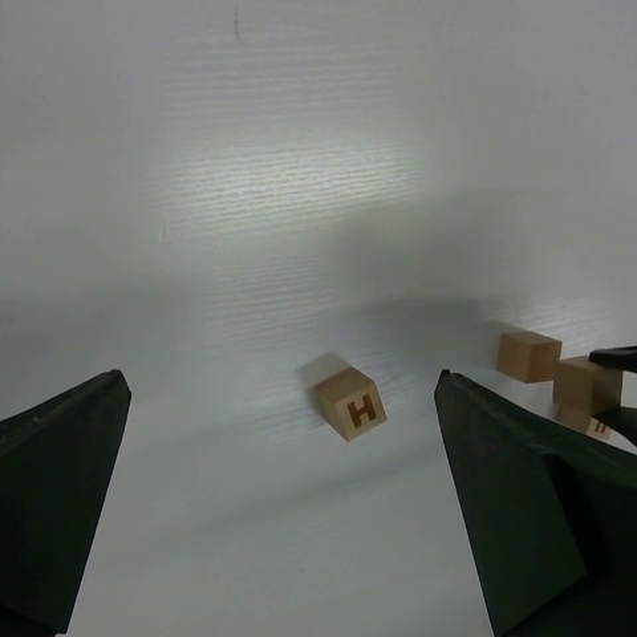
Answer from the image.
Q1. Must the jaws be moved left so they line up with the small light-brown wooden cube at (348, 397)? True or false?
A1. False.

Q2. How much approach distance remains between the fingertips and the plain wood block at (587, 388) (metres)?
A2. The plain wood block at (587, 388) is 0.095 m ahead.

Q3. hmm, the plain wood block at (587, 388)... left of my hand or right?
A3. That's right.

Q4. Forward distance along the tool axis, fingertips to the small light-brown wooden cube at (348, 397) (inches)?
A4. The small light-brown wooden cube at (348, 397): 3.2 in.

